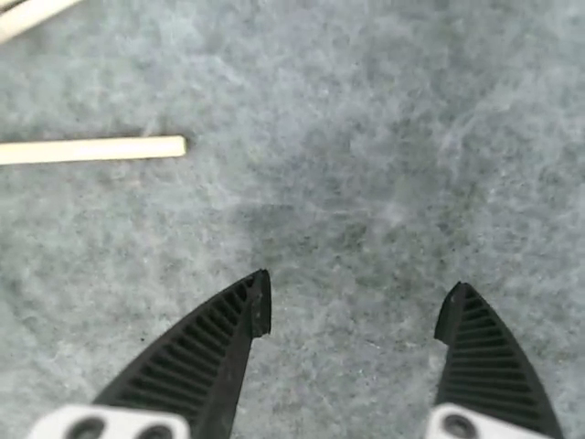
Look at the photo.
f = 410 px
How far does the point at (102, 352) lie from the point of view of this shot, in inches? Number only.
5.3

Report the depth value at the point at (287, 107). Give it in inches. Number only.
4.8

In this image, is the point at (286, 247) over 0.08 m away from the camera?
Yes

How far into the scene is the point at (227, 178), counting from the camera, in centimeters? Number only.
12.4

